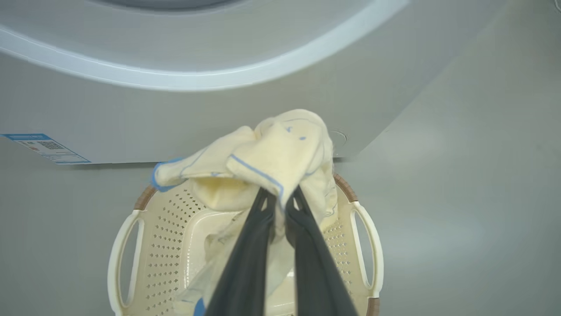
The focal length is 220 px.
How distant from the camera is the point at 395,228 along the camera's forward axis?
1.518 ft

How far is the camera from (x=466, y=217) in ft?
1.631

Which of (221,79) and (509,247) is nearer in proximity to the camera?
(221,79)

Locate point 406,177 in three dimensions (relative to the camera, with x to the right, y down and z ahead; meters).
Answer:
(0.308, 0.062, 0.519)

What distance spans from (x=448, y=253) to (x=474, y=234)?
9.3 centimetres

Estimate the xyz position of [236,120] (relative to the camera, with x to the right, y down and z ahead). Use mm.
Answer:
(-64, -47, 319)

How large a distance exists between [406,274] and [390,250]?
0.172 ft

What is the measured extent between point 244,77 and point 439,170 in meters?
0.555

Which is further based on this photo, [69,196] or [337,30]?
[69,196]

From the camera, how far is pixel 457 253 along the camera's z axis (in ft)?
1.500

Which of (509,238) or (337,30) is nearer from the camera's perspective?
(337,30)

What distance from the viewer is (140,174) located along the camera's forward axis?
434 mm

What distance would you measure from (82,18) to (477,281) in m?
0.761

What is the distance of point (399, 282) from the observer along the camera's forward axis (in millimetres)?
419

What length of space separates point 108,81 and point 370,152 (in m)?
0.518

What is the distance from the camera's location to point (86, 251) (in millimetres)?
371

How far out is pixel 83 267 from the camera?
1.184ft

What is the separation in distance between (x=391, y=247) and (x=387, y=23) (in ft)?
1.399

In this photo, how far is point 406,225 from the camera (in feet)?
1.537

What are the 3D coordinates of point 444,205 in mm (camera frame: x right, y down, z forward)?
(391, 125, 502)

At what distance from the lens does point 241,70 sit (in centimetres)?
25.0
